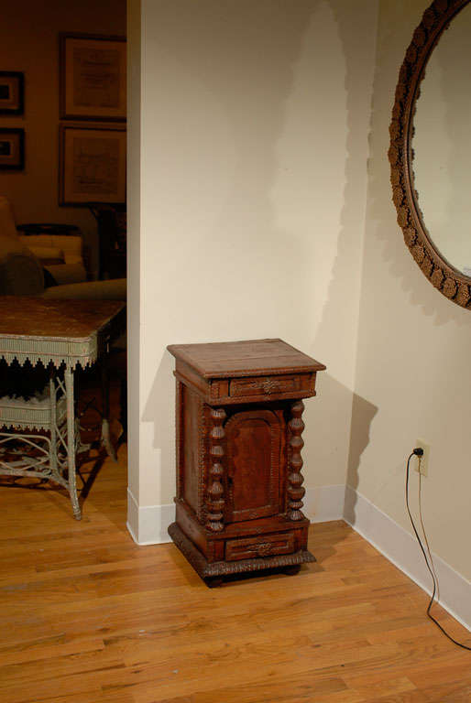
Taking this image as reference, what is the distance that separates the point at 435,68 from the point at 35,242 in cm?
451

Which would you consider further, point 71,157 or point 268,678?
point 71,157

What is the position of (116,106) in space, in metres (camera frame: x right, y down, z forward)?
(-1.08, -2.22, 6.68)

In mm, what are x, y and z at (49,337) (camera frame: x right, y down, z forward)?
(-687, -53, 2727)

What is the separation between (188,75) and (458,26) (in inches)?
34.2

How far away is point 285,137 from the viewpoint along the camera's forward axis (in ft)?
8.62

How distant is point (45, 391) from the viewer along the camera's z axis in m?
3.06

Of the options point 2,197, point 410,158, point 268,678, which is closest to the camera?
point 268,678

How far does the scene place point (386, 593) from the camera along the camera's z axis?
2471 millimetres

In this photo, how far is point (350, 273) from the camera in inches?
111

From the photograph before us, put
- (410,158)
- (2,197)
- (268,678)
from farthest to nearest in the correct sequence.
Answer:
(2,197)
(410,158)
(268,678)

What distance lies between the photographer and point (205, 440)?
95.3 inches

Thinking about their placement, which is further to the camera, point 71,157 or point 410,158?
point 71,157

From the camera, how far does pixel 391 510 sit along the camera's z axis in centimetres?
268

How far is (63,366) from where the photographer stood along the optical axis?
3.15 metres

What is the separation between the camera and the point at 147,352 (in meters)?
2.63

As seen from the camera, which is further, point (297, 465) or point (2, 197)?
point (2, 197)

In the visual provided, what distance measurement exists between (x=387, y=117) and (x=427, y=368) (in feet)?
2.96

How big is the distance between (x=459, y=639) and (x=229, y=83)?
194cm

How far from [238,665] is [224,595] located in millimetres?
366

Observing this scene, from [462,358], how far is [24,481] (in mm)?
2017

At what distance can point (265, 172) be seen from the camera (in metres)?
2.63

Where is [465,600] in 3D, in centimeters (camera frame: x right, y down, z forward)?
(71, 77, 229)
